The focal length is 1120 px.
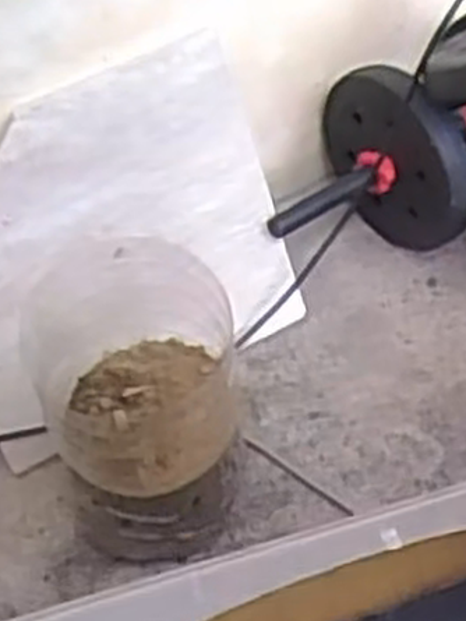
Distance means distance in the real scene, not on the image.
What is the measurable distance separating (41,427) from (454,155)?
19.50 inches

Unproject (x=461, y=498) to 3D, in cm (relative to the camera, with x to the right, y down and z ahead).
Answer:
(4.6, 3.8, 22.3)

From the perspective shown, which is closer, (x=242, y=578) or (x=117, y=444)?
(x=242, y=578)

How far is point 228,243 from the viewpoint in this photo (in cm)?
115.9

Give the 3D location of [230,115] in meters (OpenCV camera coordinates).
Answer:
(-0.002, -0.194, 1.119)

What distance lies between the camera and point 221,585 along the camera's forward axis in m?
0.21

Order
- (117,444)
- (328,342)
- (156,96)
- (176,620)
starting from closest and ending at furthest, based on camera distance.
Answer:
(176,620) < (117,444) < (156,96) < (328,342)

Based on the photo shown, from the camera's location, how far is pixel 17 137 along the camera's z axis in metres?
1.02

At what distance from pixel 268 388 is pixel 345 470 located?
125 millimetres

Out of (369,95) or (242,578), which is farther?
(369,95)

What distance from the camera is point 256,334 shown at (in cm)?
120.4

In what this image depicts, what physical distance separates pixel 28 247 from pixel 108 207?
0.296 feet

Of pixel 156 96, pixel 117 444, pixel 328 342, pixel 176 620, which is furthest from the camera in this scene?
pixel 328 342

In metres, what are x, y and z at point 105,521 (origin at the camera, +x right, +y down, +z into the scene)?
(-0.113, 0.187, 0.989)

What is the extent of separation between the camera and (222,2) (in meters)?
1.09

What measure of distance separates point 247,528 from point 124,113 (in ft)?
1.36

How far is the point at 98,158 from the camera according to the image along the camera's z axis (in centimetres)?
106.8

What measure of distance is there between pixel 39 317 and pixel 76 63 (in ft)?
0.78

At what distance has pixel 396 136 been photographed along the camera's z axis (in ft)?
3.80

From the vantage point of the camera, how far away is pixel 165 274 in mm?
1011

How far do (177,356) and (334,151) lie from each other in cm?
36.6

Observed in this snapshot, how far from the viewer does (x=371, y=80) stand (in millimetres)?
1171
